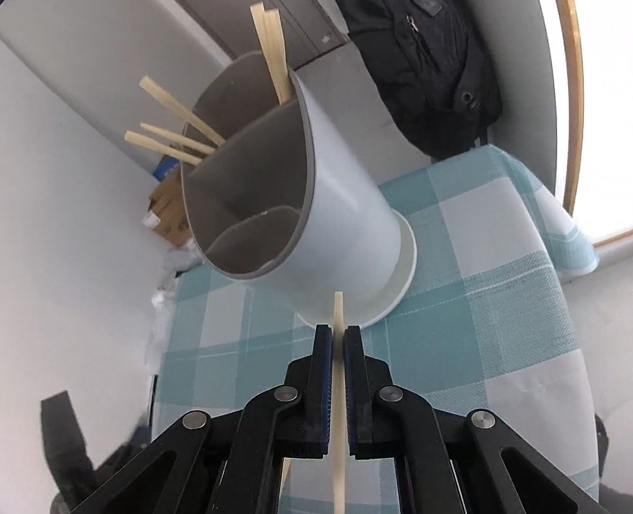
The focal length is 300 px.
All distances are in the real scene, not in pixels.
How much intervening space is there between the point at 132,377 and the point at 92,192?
2.399 feet

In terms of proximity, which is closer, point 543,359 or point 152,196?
point 543,359

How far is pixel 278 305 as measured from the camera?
0.913 ft

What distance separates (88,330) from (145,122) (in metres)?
1.059

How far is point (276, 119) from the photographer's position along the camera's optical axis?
0.142m

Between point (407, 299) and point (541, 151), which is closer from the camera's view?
point (407, 299)

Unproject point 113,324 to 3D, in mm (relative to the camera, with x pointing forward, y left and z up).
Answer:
(891, 757, -245)

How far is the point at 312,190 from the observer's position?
0.416 ft

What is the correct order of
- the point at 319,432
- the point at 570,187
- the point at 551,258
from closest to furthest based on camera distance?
the point at 319,432 < the point at 570,187 < the point at 551,258

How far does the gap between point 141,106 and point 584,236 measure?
70.35 inches

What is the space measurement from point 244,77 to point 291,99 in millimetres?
53

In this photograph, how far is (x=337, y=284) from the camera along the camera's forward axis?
0.549 feet

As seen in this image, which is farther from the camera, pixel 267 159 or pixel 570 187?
pixel 570 187

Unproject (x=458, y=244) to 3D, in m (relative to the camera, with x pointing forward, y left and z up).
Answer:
(0.199, -0.103, 0.009)

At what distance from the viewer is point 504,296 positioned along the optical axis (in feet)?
0.525

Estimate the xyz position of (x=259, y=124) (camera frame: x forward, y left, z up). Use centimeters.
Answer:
(14.7, 3.2, 7.1)

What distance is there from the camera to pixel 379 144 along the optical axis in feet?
3.204

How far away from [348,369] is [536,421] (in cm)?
12.5

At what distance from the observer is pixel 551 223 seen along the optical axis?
25.9cm

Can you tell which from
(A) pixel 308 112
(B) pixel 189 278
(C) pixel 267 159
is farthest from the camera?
(B) pixel 189 278

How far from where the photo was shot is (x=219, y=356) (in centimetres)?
29.0

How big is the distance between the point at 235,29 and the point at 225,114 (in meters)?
2.380

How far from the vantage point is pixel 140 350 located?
3.119 feet
